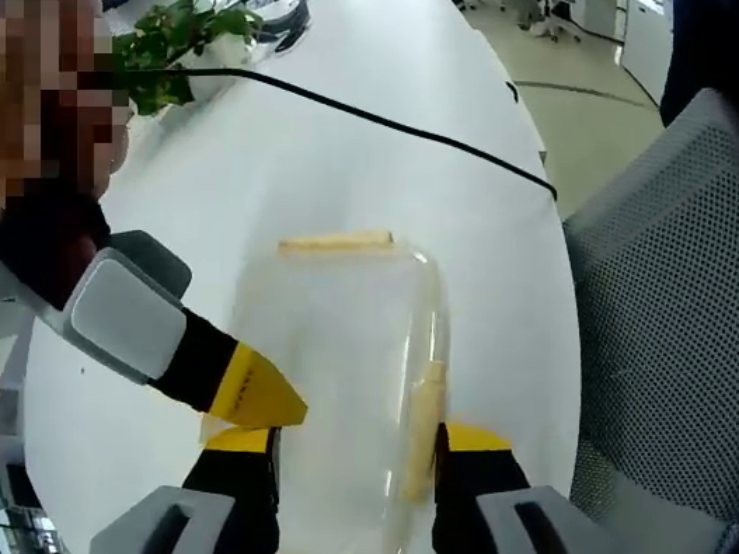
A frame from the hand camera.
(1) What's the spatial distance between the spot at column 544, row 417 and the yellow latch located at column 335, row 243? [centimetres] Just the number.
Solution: 19.4
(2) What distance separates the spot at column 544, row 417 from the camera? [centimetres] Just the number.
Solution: 14.4
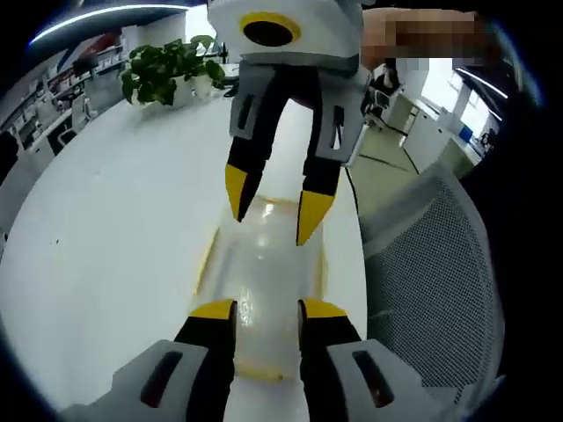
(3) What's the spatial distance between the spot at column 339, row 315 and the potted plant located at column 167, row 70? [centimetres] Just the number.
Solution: 65.8
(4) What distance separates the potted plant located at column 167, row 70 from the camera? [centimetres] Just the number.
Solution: 36.0
